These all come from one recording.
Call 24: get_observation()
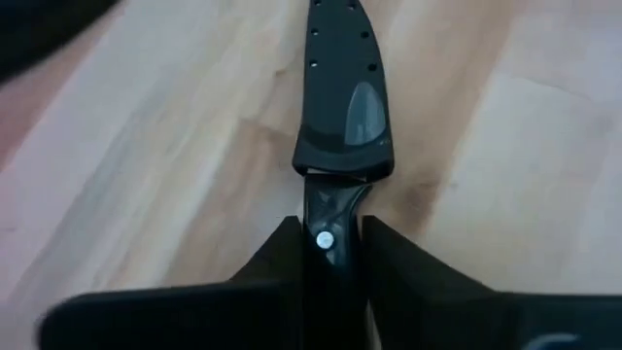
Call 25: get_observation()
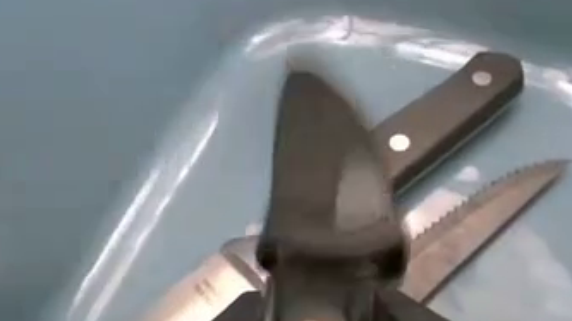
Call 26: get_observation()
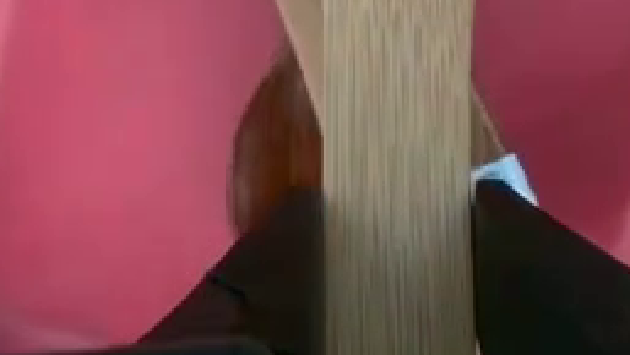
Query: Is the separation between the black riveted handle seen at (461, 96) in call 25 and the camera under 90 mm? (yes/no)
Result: no
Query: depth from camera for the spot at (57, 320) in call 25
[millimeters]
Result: 161 mm
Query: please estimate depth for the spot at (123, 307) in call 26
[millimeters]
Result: 223 mm
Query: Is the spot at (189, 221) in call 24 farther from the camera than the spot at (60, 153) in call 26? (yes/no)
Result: no
